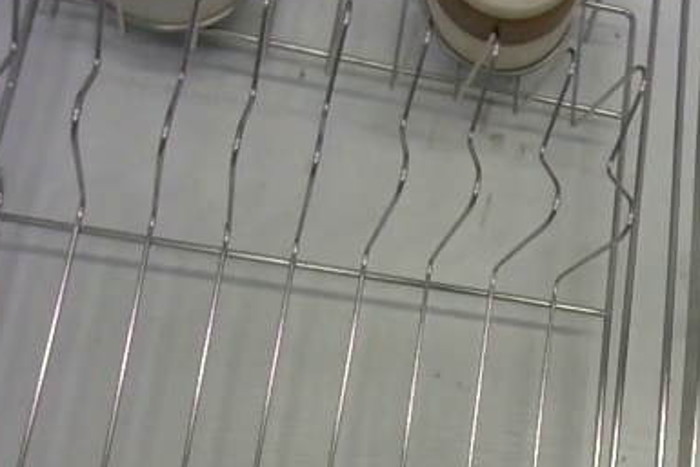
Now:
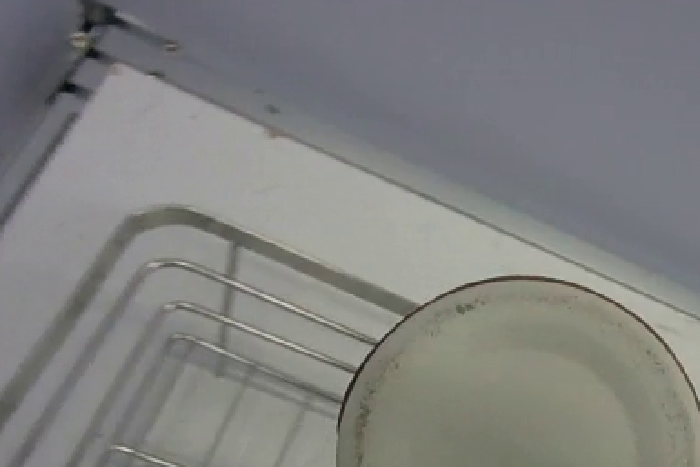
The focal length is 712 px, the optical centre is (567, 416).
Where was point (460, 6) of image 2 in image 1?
out of view
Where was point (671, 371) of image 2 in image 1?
moved
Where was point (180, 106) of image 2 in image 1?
out of view
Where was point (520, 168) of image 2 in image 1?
out of view
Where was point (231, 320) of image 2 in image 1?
out of view
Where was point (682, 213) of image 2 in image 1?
out of view
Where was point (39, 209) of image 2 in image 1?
out of view
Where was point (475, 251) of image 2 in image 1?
out of view
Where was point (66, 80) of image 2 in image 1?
out of view
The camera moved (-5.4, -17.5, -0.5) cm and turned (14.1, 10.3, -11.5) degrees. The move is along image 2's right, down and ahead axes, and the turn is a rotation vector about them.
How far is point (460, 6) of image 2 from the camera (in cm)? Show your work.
Same point in image 1: out of view, so can't triangulate
Estimated depth ≈ 37.2 cm
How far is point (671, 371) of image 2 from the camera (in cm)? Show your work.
Same point in image 1: it moved, so can't triangulate
Estimated depth ≈ 12.1 cm
